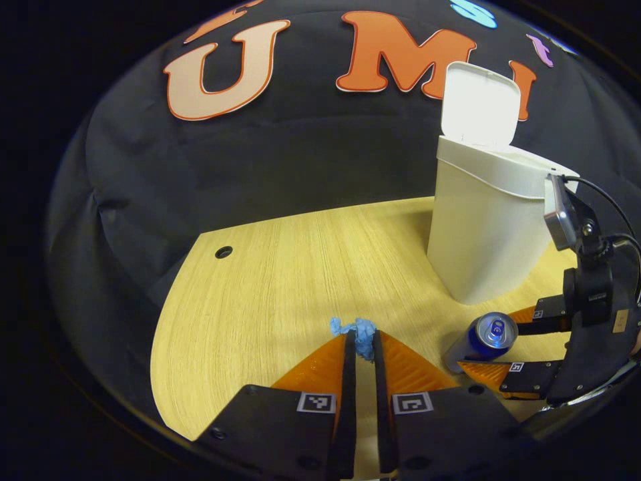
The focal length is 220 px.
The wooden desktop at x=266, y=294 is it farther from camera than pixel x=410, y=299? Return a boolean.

True

